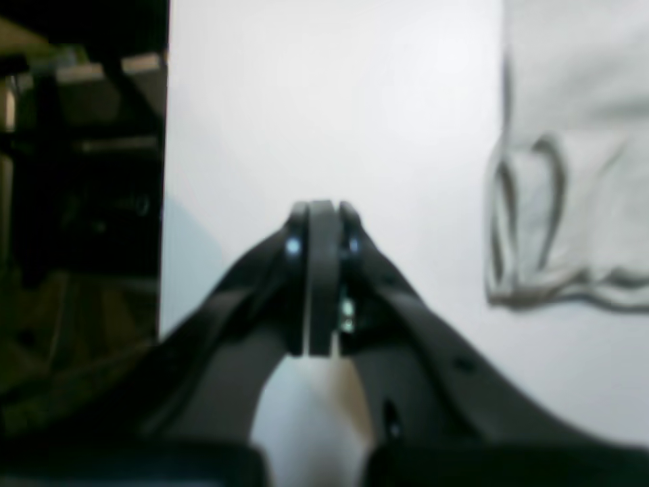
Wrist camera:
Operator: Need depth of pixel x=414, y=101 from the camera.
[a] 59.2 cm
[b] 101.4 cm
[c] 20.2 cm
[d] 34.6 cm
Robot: c
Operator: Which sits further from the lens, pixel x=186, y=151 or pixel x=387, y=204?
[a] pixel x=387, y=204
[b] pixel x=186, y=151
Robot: b
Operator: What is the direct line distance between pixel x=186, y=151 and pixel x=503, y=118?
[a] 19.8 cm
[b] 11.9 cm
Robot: a
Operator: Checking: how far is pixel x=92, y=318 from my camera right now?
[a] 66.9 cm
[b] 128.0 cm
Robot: b
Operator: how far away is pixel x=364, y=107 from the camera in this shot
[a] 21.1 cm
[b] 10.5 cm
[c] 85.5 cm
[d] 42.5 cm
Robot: a
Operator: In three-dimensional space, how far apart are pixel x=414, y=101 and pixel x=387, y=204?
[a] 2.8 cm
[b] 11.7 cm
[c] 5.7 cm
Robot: c
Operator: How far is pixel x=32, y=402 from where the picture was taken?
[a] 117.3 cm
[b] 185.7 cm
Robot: a
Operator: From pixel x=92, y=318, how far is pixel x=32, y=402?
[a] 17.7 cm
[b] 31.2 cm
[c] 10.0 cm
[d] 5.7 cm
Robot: b
